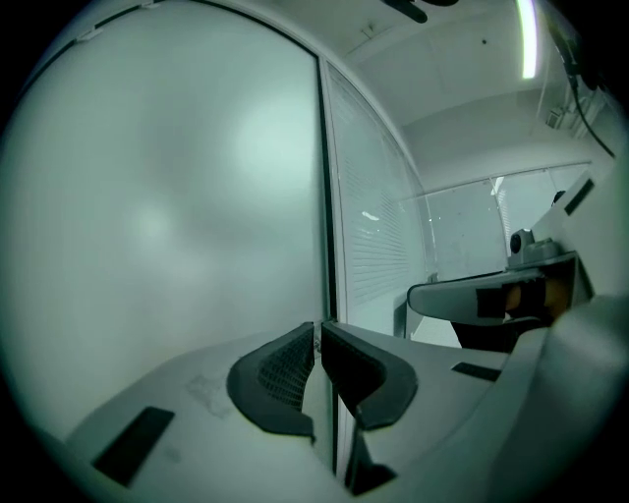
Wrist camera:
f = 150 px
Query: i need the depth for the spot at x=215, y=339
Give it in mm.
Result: 172 millimetres
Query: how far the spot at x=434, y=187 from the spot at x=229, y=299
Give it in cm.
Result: 307.6 centimetres
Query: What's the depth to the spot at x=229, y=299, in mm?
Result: 196 millimetres
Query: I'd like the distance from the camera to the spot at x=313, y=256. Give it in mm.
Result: 320 millimetres
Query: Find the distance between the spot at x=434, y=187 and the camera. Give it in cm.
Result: 203.9 centimetres
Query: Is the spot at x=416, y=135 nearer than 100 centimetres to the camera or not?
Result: No
